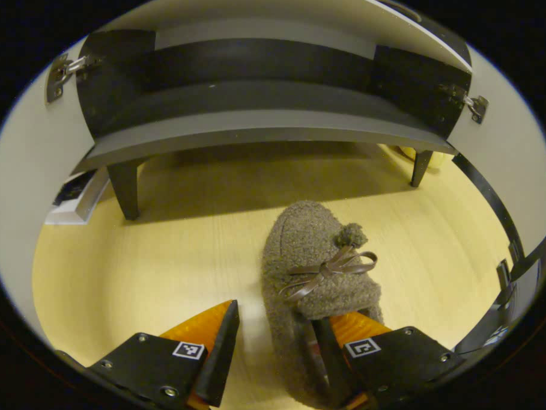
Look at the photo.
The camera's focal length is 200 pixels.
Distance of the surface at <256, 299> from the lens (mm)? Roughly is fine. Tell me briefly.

Approximately 145 millimetres.

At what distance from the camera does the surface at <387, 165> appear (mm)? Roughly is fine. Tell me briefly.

The depth is 291 millimetres.

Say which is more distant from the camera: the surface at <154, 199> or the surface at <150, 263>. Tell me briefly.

I think the surface at <154, 199>.

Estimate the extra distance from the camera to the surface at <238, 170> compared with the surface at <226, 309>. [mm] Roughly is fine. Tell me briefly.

130 millimetres.

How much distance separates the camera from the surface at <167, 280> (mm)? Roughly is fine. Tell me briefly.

That's 145 millimetres.

